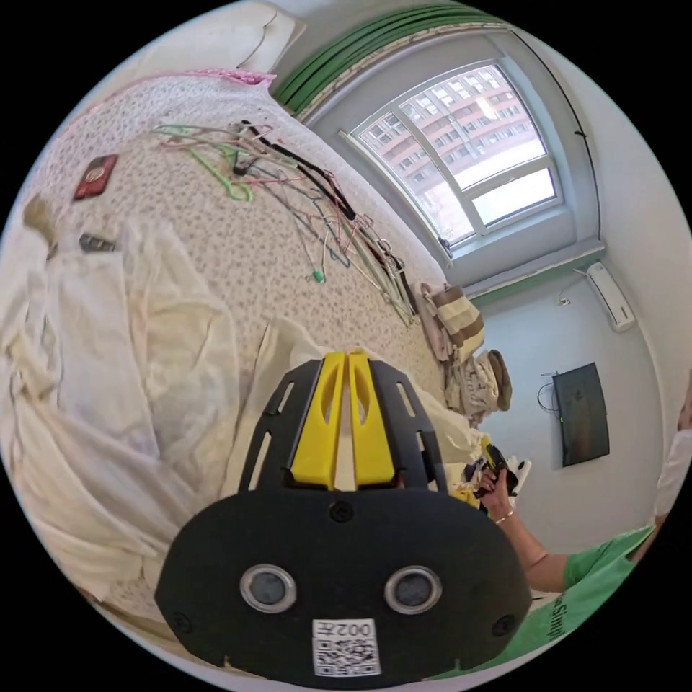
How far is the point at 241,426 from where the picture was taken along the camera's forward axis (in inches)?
10.06

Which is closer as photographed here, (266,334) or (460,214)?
(266,334)

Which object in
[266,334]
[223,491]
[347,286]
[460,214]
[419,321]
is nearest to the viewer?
[223,491]

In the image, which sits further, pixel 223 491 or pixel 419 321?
pixel 419 321

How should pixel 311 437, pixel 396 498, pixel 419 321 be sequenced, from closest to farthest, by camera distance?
pixel 396 498
pixel 311 437
pixel 419 321

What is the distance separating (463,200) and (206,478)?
107.01 inches

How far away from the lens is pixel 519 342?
6.390ft

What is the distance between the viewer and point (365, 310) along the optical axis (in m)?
0.614

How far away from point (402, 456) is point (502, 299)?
10.341 ft

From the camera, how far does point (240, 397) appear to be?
0.931 ft

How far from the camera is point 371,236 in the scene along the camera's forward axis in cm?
74.0

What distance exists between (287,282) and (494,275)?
283.9cm

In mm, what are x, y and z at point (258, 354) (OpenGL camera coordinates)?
(-157, -3, -329)

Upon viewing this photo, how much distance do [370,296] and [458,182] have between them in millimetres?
2131

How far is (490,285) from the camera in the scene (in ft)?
7.195

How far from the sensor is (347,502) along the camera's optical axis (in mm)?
48

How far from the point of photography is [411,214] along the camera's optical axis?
1715 millimetres

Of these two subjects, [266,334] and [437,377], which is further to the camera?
[437,377]

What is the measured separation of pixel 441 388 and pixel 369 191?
44.73 inches

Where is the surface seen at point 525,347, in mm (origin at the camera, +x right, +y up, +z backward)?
(2082, 56, -1859)

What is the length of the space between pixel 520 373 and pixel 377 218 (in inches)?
87.42

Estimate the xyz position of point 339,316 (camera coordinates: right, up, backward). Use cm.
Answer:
(-2.5, 9.3, -52.0)

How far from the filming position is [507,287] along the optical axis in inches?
82.11
